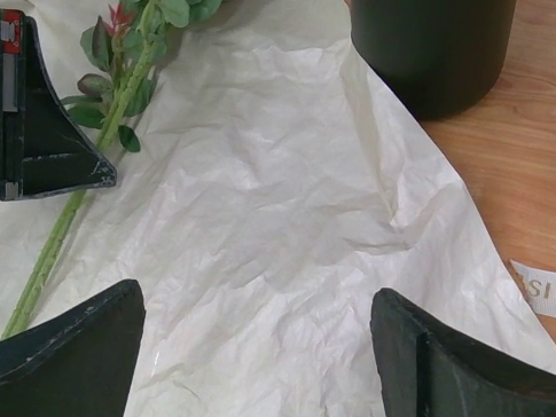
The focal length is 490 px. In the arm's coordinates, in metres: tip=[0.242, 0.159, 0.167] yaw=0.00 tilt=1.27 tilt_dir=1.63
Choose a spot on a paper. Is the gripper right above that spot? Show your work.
Paper: pixel (288, 206)
Where the gripper would land: (319, 357)
Offset right in the picture ≈ -0.017 m
Offset up in the picture ≈ 0.098 m
Picture right, in the arm's axes = (cos(yaw), sin(yaw)) = (cos(0.00), sin(0.00)) = (1.000, 0.000)
Picture up, in the arm's axes = (-sin(yaw), cos(yaw)) = (0.000, 1.000)
Move = offset right × picture right + offset up × picture up = -0.017 × (1.000, 0.000) + 0.098 × (0.000, 1.000) = (-0.017, 0.098) m
Target = tip + move = (0.242, 0.159) + (-0.017, 0.098) = (0.225, 0.257) m
Distance to move = √((-0.017)² + 0.098²) = 0.099 m
Lined up (within 0.02 m)? 0.099 ≥ 0.02, so no
